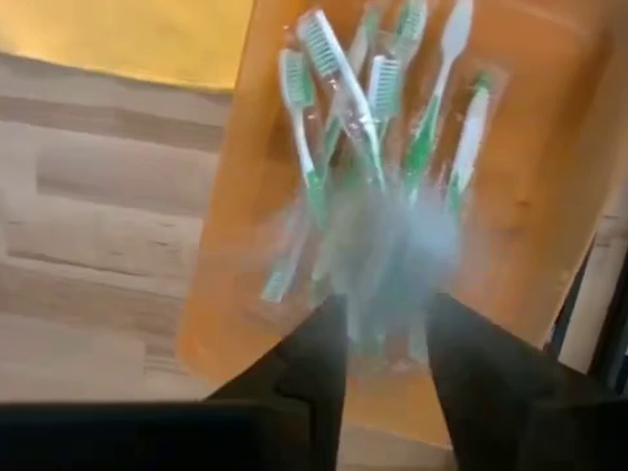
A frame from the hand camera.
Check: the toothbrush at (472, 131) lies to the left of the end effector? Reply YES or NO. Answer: NO
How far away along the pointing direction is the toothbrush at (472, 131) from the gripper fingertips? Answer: Approx. 15.9 cm
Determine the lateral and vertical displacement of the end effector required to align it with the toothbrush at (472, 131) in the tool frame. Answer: Right by 6.0 cm, up by 2.5 cm
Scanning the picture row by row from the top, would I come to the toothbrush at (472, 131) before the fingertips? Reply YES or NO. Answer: YES
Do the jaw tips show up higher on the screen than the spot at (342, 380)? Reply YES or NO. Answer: YES
